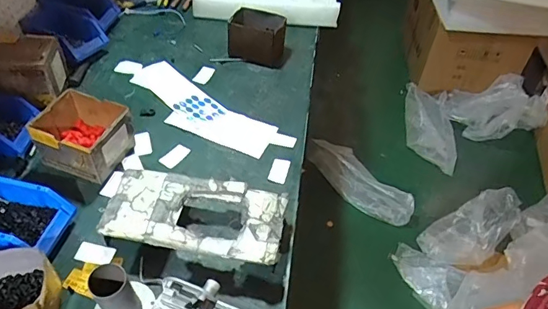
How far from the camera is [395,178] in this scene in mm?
2047

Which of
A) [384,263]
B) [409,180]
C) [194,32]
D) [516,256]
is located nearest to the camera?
[194,32]

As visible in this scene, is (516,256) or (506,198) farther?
(506,198)

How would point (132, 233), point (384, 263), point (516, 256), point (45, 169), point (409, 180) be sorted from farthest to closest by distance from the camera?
1. point (409, 180)
2. point (384, 263)
3. point (516, 256)
4. point (45, 169)
5. point (132, 233)

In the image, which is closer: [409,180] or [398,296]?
[398,296]

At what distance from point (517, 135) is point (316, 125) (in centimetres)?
95.1

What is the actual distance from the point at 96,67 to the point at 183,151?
365mm

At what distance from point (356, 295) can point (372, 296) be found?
56 mm

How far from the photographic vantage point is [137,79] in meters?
1.11

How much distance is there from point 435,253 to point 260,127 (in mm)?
961

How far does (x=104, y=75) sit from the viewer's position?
1.12 meters

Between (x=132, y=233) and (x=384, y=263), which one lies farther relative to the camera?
(x=384, y=263)

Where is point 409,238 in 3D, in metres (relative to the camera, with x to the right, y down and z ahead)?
(0.514, 0.319, 1.719)

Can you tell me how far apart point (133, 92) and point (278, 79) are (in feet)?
1.17

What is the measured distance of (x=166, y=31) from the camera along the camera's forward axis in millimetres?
1239

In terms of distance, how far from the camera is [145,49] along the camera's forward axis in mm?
1177

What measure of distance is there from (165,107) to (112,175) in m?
0.22

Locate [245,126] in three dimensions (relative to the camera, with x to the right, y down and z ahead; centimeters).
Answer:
(-6.6, -6.5, 104.0)

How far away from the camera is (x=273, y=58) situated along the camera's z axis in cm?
118.8

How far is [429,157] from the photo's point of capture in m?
2.02

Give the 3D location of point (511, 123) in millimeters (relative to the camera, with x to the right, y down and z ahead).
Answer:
(1093, -141, 2087)

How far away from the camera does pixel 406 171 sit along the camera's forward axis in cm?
202.5

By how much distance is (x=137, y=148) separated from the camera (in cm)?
97.3
